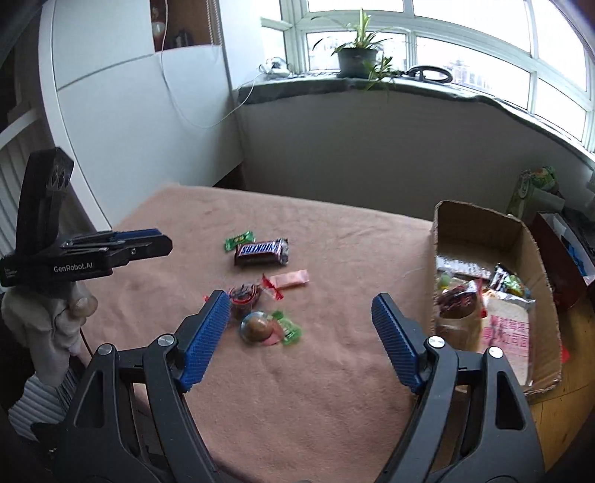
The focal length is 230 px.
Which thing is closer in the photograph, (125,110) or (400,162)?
(125,110)

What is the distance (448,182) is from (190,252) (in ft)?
2.629

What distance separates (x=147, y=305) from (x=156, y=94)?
56.4 cm

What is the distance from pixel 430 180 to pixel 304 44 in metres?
1.177

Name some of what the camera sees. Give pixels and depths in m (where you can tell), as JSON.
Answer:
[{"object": "bread packet", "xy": [505, 334]}, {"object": "round chocolate sweet", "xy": [260, 327], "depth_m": 0.226}, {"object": "cardboard box", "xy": [479, 227], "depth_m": 0.272}, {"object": "potted plant", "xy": [357, 60], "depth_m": 0.563}, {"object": "dark red packet", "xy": [244, 297], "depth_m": 0.243}]

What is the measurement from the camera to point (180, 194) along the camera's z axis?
0.503 m

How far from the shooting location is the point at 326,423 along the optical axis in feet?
0.507

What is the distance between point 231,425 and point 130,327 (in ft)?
0.644

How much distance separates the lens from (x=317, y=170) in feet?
2.771

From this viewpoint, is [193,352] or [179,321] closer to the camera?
[193,352]

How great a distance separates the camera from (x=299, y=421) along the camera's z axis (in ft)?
0.520

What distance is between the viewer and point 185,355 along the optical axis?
6.5 cm

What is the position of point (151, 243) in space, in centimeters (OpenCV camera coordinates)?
(-12.4, 0.7, 16.6)

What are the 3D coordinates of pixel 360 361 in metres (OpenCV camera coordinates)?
(0.062, 0.127, 0.199)

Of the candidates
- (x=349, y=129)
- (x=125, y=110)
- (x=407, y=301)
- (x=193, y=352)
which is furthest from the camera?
(x=349, y=129)

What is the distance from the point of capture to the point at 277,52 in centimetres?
103.7

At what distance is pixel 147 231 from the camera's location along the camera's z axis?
18.0 cm

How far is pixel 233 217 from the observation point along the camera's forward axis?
0.403 m
